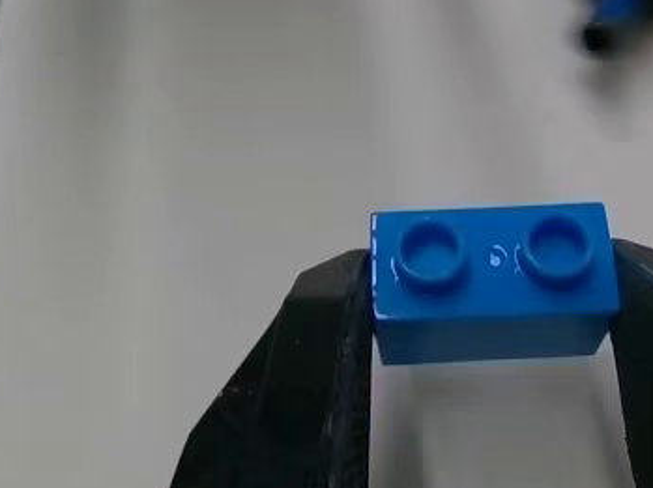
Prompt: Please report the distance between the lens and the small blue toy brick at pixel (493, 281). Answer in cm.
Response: 9.1 centimeters.

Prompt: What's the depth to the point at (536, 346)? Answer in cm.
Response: 9.8 centimeters.

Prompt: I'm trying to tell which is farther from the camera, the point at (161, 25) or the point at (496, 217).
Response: The point at (161, 25).

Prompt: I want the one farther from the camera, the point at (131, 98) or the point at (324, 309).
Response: The point at (131, 98).

